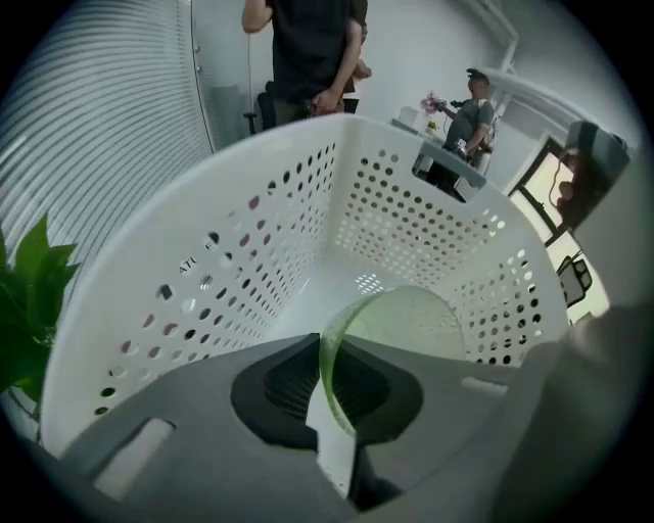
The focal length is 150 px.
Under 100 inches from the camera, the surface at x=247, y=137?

Yep.

